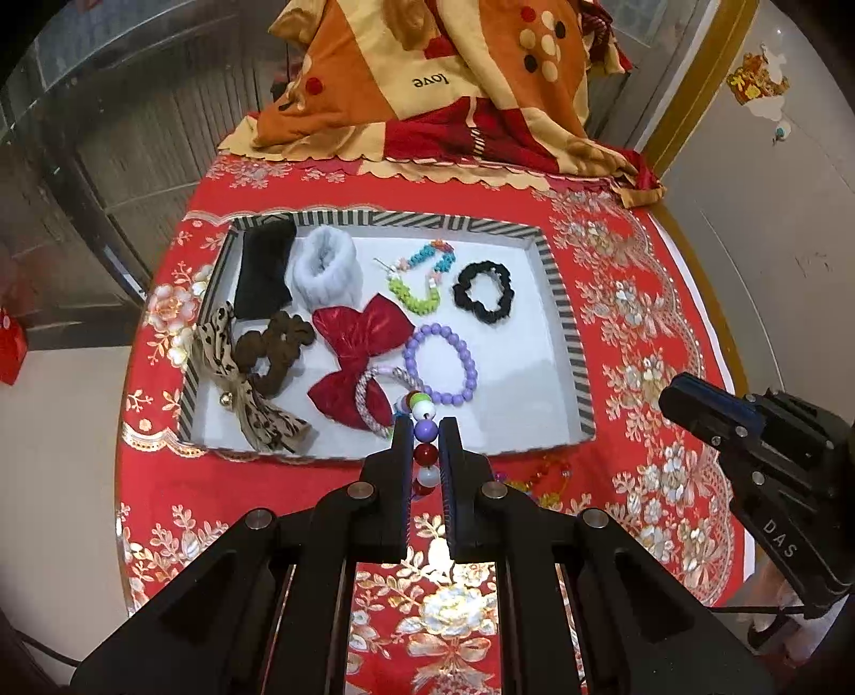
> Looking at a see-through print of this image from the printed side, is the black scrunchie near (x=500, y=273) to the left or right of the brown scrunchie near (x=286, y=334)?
Right
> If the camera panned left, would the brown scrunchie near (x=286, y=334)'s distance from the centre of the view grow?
No
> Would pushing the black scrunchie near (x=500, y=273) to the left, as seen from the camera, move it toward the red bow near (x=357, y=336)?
Yes
